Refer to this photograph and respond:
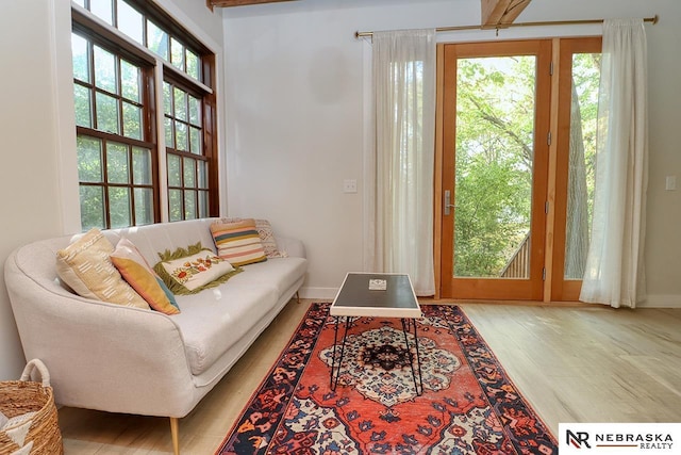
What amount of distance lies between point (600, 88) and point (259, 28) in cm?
323

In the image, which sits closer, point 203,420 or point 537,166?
point 203,420

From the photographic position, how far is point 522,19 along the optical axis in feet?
9.44

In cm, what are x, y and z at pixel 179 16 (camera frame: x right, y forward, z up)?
(-130, 257, 170)

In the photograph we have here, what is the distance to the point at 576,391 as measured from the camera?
166cm

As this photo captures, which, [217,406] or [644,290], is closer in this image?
[217,406]

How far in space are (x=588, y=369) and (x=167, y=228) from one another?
9.24 feet

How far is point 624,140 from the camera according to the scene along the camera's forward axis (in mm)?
2719

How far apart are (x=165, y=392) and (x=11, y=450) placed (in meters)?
0.41

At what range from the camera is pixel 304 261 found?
299 cm

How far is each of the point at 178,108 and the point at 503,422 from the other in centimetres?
320

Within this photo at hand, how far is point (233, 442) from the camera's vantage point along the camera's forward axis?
131cm

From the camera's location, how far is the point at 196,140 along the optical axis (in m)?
3.09

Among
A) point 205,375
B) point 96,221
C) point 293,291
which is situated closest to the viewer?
point 205,375

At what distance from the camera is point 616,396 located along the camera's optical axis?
5.29ft

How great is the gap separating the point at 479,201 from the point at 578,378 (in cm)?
167

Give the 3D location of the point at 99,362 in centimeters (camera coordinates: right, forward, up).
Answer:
(-91, 120, -51)

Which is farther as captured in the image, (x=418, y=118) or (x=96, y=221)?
(x=418, y=118)

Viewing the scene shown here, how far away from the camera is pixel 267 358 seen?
203cm

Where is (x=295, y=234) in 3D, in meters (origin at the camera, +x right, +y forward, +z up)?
(-0.47, 3.31, -0.08)

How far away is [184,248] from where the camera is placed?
2.29m

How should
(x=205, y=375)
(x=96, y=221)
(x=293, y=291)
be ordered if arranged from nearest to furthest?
(x=205, y=375), (x=96, y=221), (x=293, y=291)

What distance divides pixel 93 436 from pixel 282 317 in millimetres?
1520
